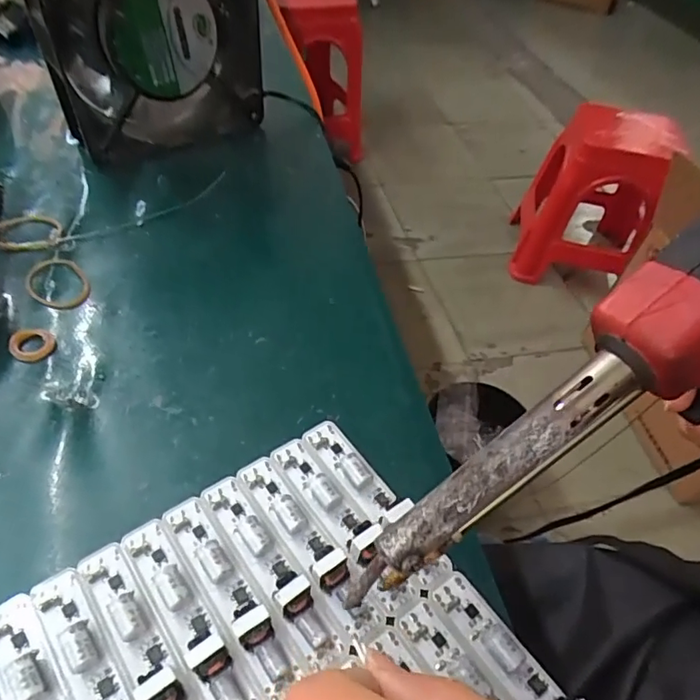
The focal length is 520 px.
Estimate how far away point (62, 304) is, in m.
0.254
